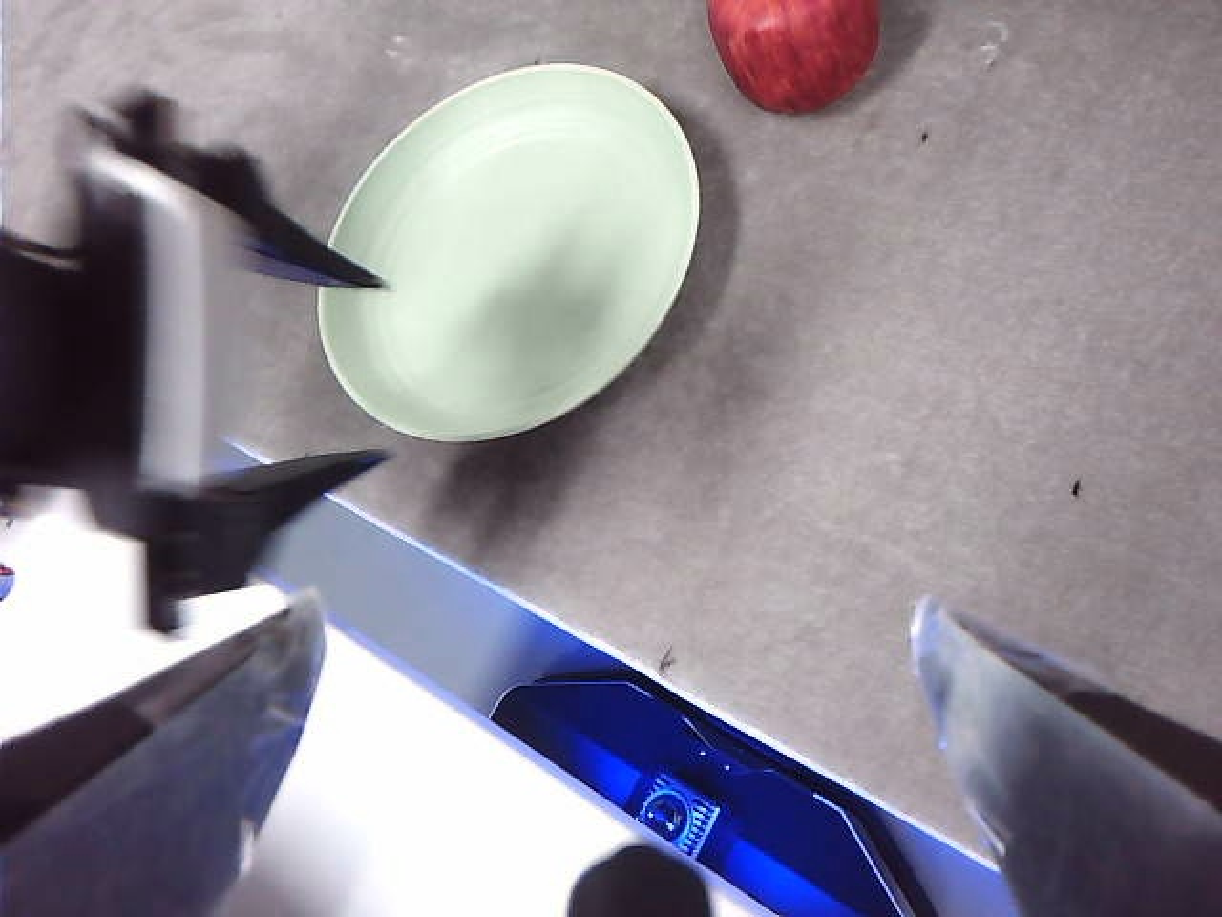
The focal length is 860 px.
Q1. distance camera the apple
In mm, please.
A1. 355 mm

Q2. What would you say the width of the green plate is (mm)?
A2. 199 mm

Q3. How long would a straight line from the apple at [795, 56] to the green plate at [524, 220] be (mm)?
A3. 155 mm

